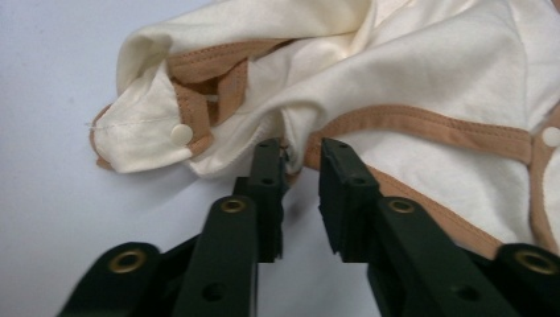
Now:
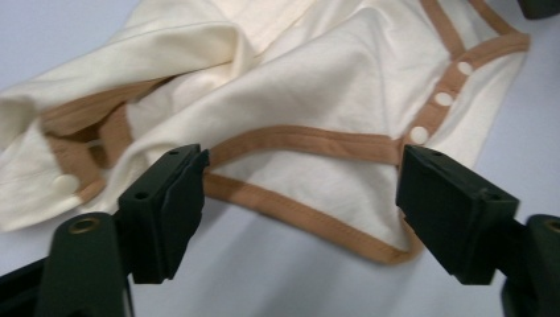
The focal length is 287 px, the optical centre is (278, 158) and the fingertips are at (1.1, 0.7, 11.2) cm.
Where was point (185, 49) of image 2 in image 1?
[313, 11]
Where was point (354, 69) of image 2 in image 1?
[496, 54]
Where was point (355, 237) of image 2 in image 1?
[475, 234]
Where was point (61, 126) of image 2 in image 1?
[191, 72]
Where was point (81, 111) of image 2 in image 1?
[214, 59]
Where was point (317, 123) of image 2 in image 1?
[439, 108]
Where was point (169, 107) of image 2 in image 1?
[286, 71]
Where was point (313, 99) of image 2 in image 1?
[446, 81]
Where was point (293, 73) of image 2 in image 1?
[437, 48]
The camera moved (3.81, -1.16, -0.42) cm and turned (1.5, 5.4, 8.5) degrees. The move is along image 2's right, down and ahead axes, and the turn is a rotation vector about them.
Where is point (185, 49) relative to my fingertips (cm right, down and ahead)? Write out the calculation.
Match in image 1: (313, 11)
Lens distortion: small
Corrected for the turn = (313, 11) rotated by (-1.5, -5.4, -8.5) degrees = (264, 19)
Shift in x = 264 - 185 = 79 px
Pixels from centre = 264 - 278 = -14 px
Depth = (focal length * move right - pixels from centre * move ahead) / shift = (287 * 3.81 - (-14) * (-0.42)) / 79 = (1093.47 - 5.88) / 79 = 1087.59 / 79 = 13.8 cm
Right of the camera = (x - centre x) * depth / focal length = (185 - 278) * 13.8 / 287 = -4.5 cm
Down from the camera = (y - centre y) * depth / focal length = (49 - 158) * 13.8 / 287 = -5.2 cm
Offset = (right, down, depth) - fingertips = (-4.5, -5.2, 13.8) - (1.1, 0.7, 11.2) = (-5.6, -5.9, 2.6) cm
Would closing now pinch that exact spot? no
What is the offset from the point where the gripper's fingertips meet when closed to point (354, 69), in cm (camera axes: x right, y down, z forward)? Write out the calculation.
Match in image 1: (496, 54)
Lens distortion: small
Corrected for the turn = (496, 54) rotated by (-1.5, -5.4, -8.5) degrees = (439, 41)
Shift in x = 439 - 354 = 85 px
Pixels from centre = 439 - 278 = 161 px
Depth = (focal length * move right - pixels from centre * move ahead) / shift = (287 * 3.81 - 161 * (-0.42)) / 85 = (1093.47 - (-67.62)) / 85 = 1161.09 / 85 = 13.7 cm
Right of the camera = (x - centre x) * depth / focal length = (354 - 278) * 13.7 / 287 = 3.6 cm
Down from the camera = (y - centre y) * depth / focal length = (69 - 158) * 13.7 / 287 = -4.2 cm
Offset = (right, down, depth) - fingertips = (3.6, -4.2, 13.7) - (1.1, 0.7, 11.2) = (2.5, -4.9, 2.5) cm
Would closing now pinch that exact spot? no
